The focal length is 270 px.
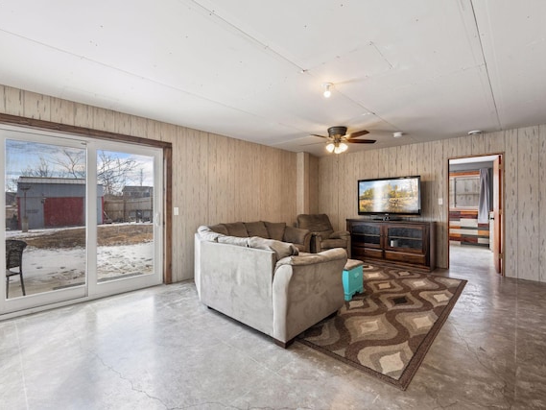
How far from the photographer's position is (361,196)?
6063mm

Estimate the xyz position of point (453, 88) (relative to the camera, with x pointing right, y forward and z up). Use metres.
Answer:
(1.97, 2.93, 1.27)

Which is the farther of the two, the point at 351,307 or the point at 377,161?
the point at 377,161

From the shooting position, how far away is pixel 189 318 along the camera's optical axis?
2.98 meters

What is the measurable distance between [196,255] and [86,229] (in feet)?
4.73

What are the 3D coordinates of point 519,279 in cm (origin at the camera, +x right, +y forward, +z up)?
(409, 446, -124)

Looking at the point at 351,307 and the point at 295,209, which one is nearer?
the point at 351,307

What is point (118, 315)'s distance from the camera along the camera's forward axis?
304cm

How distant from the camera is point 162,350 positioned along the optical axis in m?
2.32

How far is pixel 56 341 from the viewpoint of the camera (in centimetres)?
248

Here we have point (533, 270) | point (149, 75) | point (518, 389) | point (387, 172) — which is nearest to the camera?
point (518, 389)

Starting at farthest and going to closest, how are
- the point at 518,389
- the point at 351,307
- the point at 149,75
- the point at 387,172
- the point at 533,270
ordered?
the point at 387,172, the point at 533,270, the point at 351,307, the point at 149,75, the point at 518,389

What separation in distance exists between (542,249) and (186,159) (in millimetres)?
6019

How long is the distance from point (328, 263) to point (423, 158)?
4.06 metres

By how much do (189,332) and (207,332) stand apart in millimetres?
178

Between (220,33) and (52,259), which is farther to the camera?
(52,259)

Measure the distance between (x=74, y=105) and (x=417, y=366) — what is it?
4.56 meters

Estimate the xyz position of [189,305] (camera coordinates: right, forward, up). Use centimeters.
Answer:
(-104, 333, -125)

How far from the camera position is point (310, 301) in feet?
8.36

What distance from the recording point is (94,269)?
11.7 ft

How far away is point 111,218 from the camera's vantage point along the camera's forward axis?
12.3 ft

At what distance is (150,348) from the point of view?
2.36 m

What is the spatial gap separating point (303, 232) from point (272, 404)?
3.90 metres
